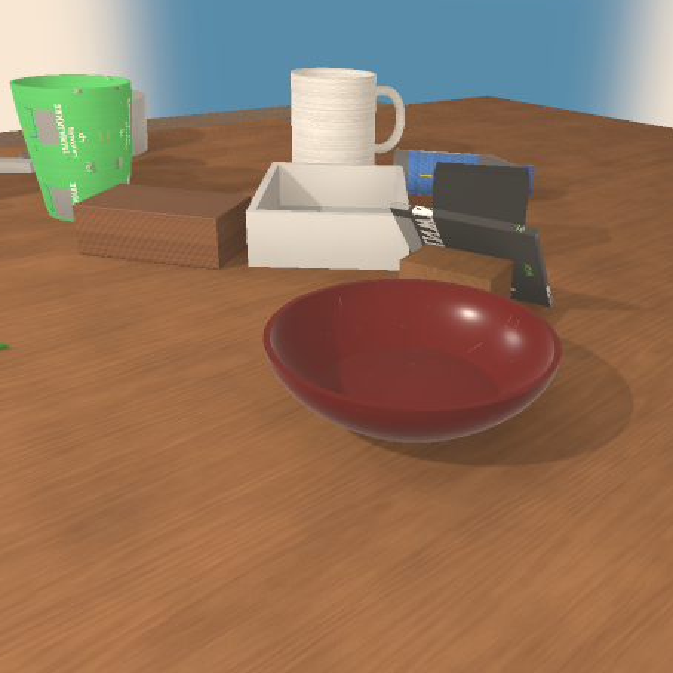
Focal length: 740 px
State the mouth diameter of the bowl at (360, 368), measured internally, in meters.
0.142
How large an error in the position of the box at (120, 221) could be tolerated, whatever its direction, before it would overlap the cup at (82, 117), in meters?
0.029
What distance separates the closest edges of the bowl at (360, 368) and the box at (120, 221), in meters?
0.148
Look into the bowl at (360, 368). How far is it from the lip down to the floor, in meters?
0.032
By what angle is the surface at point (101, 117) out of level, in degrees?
85
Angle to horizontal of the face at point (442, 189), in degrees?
90
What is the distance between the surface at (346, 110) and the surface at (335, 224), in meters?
0.263
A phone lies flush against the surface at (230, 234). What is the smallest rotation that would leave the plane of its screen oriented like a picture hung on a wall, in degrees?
0
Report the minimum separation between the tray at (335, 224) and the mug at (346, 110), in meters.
0.095
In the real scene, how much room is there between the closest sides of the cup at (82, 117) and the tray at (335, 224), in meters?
0.120
